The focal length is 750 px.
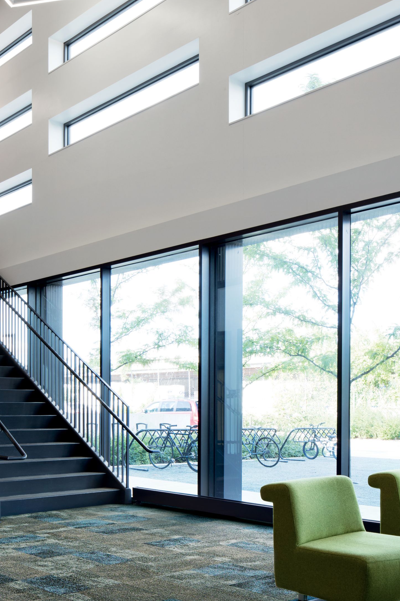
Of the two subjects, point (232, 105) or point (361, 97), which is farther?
point (232, 105)

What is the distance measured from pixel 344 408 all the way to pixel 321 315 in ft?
3.05

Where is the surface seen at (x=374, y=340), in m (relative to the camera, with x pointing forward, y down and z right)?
(6.88, 0.36, 1.59)

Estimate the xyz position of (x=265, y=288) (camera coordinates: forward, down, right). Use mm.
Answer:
(7976, -127, 691)

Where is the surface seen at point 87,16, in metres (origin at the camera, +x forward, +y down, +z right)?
(10.84, -4.11, -1.63)

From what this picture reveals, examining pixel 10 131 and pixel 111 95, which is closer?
pixel 111 95

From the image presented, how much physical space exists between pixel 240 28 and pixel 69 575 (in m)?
5.79

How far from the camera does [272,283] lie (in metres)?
7.88

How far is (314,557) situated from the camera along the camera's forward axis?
4.46 meters

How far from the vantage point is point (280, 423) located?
25.3 ft

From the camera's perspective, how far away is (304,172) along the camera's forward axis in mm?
7297

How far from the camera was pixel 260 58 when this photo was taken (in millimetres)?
7825

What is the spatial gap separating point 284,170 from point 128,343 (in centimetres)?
360

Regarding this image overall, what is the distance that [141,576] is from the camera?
5433mm

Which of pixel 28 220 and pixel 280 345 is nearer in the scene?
pixel 280 345

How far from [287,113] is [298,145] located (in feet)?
1.25

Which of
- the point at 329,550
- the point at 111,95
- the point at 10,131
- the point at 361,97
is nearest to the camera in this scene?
the point at 329,550

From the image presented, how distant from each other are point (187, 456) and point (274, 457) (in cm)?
135

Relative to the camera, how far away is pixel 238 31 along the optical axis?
8148mm

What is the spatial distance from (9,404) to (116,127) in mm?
4101

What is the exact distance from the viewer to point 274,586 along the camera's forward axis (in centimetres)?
519

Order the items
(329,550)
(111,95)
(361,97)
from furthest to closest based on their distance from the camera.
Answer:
1. (111,95)
2. (361,97)
3. (329,550)

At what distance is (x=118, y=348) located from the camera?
10190 millimetres
